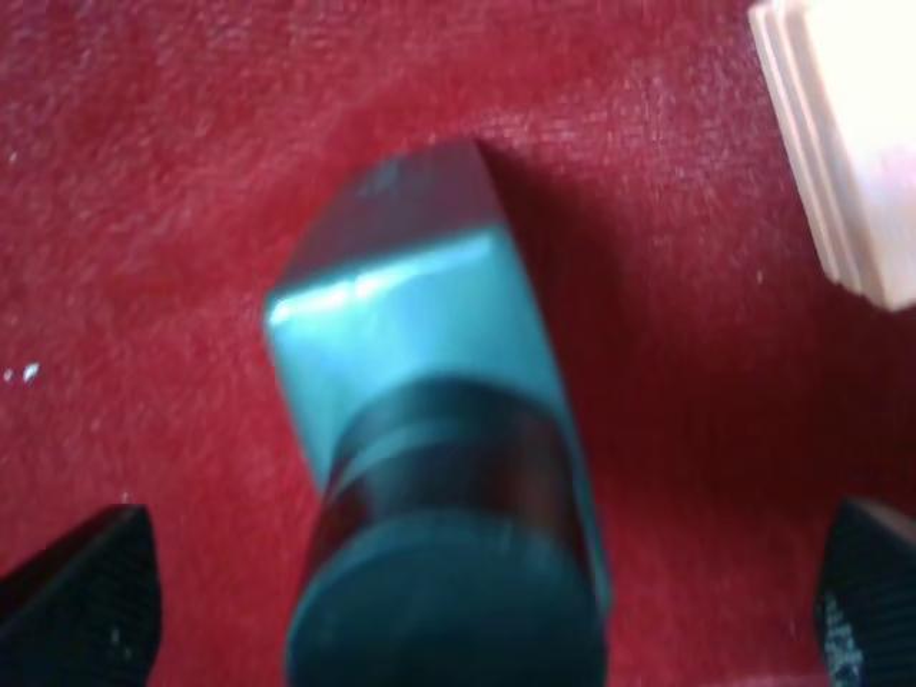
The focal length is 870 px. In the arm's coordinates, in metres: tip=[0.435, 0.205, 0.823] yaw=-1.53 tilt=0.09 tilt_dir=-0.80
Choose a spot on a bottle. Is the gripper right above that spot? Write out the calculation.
Bottle: pixel (414, 329)
Spot straight below the gripper: (450, 339)
Gap right in the picture ≈ -0.011 m
Gap up in the picture ≈ 0.035 m
Picture right, in the arm's axes = (cos(yaw), sin(yaw)) = (cos(-1.53), sin(-1.53)) = (0.041, -0.999)
Picture up, in the arm's axes = (-sin(yaw), cos(yaw)) = (0.999, 0.041)
Move = gap right * picture right + gap up * picture up = -0.011 * (0.041, -0.999) + 0.035 * (0.999, 0.041) = (0.035, 0.012) m
Target = tip + move = (0.435, 0.205) + (0.035, 0.012) = (0.470, 0.217) m
Distance to move = sqrt(0.035^2 + 0.012^2) = 0.037 m
Lined up (within 0.02 m)? 0.037 >= 0.02, so no
